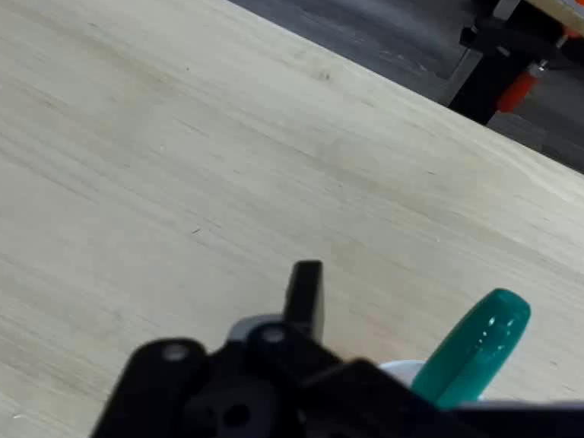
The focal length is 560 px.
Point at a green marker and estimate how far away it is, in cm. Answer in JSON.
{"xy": [463, 365], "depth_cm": 18.3}
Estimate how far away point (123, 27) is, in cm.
32.4
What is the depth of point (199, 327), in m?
0.28
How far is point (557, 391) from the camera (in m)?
0.30
